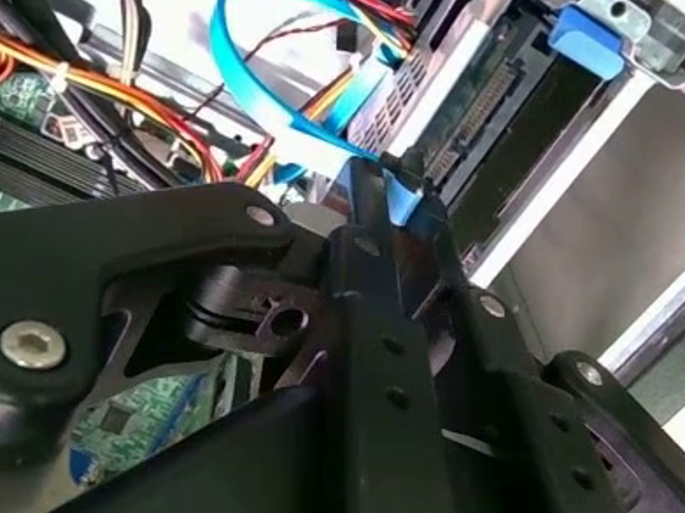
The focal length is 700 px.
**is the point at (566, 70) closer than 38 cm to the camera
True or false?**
true

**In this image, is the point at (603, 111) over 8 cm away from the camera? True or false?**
true

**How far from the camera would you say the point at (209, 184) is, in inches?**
The point at (209, 184) appears at a camera distance of 4 in.

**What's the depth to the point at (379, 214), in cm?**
The estimated depth of the point at (379, 214) from the camera is 13 cm.

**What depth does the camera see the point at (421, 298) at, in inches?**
Measured from the camera, the point at (421, 298) is 5 in away.

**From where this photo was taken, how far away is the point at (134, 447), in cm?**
The camera sees the point at (134, 447) at a depth of 42 cm.

